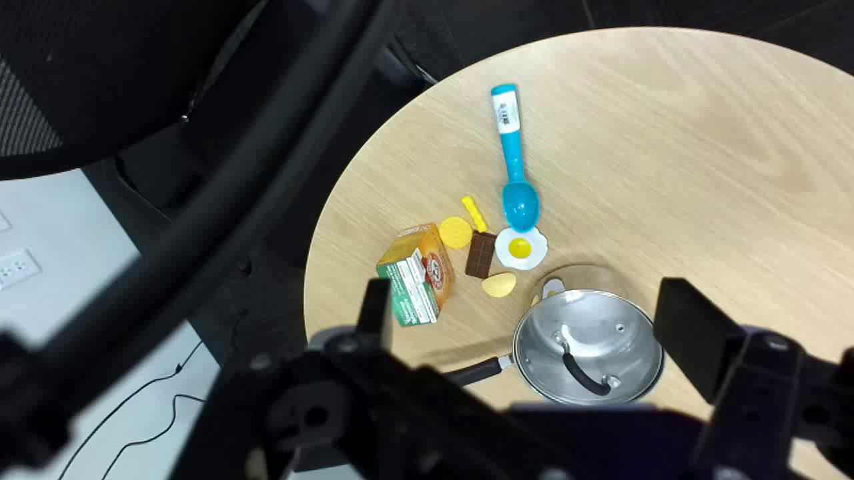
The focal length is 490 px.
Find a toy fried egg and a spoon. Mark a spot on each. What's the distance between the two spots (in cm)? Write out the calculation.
Toy fried egg: at (520, 247), depth: about 65.6 cm
Spoon: at (520, 201), depth: about 61.3 cm
Offset across the image: about 6.0 cm
Depth offset = 65.6 - 61.3 = 4.3 cm
Distance = sqrt(offset across the image^2 + depth offset^2) = sqrt(6.0^2 + 4.3^2) = 7.4 cm
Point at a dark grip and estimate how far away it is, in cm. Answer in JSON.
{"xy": [600, 389], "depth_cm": 60.3}
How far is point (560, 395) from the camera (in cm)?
62.8
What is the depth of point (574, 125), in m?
0.585
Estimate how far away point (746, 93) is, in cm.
52.6
